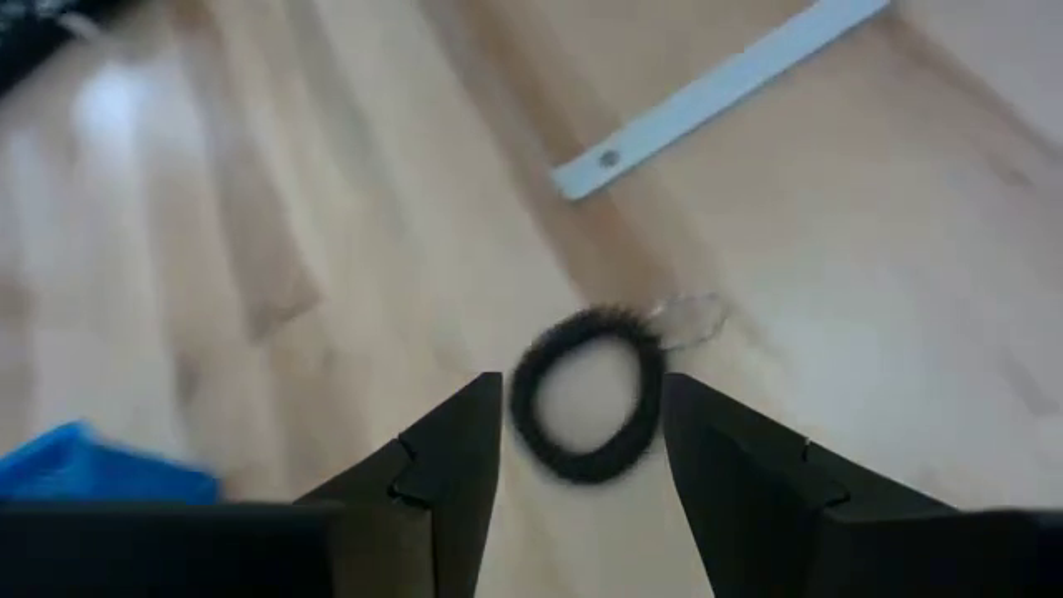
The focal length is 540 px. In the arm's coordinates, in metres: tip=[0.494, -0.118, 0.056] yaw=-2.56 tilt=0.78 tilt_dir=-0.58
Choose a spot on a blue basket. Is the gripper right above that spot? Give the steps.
Blue basket: pixel (63, 467)
Spot straight below the gripper: (644, 427)
Gap right in the picture ≈ -0.187 m
Gap up in the picture ≈ -0.011 m
Picture right, in the arm's axes = (cos(yaw), sin(yaw)) = (cos(-2.56), sin(-2.56)) = (-0.836, -0.549)
Picture up, in the arm's axes = (-sin(yaw), cos(yaw)) = (0.549, -0.836)
Move = gap right × picture right + gap up × picture up = -0.187 × (-0.836, -0.549) + (-0.011) × (0.549, -0.836) = (0.150, 0.112) m
New position = tip + move = (0.494, -0.118) + (0.150, 0.112) = (0.644, -0.006) m
Distance to move = √(0.150² + 0.112²) = 0.187 m
Lined up (within 0.02 m)? 0.187 ≥ 0.02, so no
